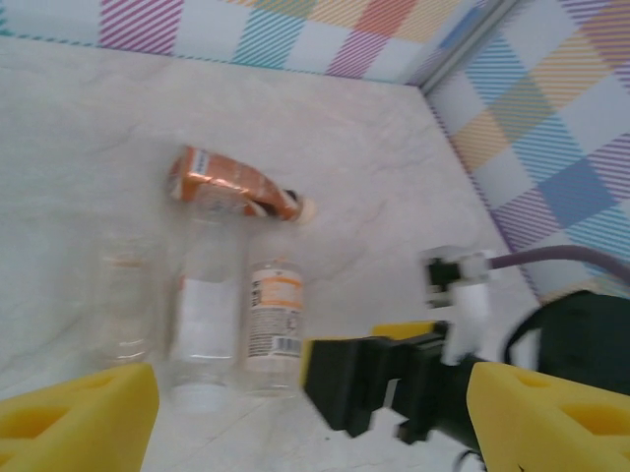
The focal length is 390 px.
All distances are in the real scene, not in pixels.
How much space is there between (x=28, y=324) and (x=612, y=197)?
2.463 ft

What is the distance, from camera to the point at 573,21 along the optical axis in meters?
0.59

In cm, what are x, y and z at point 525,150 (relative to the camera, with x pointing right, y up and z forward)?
(38.0, 15.2, 67.5)

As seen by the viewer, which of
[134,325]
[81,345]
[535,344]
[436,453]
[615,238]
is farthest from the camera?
[615,238]

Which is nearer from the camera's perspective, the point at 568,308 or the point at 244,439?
the point at 568,308

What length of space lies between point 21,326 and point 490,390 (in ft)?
1.13

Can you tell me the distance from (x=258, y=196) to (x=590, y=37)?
570mm

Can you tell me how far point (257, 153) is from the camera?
497 mm

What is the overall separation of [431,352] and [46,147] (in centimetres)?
38.9

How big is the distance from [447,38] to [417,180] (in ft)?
0.96

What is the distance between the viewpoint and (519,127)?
0.68 metres

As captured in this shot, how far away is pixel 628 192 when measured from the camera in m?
0.57

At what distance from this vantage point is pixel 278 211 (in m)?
0.43

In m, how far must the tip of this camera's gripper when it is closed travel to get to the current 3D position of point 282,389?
0.26

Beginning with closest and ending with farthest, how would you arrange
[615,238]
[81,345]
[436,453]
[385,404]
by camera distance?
[385,404] < [81,345] < [436,453] < [615,238]

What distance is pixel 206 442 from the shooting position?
0.32 metres

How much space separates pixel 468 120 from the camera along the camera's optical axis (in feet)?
2.47

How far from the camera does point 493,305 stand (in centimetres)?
58.7

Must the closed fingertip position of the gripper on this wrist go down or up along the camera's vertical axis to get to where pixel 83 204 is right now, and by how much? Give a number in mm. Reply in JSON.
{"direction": "up", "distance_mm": 67}

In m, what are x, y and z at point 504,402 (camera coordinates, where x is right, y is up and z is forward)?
(0.040, -0.034, 0.078)

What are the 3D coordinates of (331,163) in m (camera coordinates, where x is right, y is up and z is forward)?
(0.031, 0.105, 0.554)

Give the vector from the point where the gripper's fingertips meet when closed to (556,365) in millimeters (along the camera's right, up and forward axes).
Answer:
(103, -19, 68)

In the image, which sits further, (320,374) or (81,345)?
(81,345)

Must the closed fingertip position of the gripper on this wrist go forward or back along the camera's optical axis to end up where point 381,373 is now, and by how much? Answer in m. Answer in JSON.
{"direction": "forward", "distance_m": 0.138}

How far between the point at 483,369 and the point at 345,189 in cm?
46.8

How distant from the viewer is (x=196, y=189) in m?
0.37

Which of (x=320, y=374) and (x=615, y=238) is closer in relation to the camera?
(x=320, y=374)
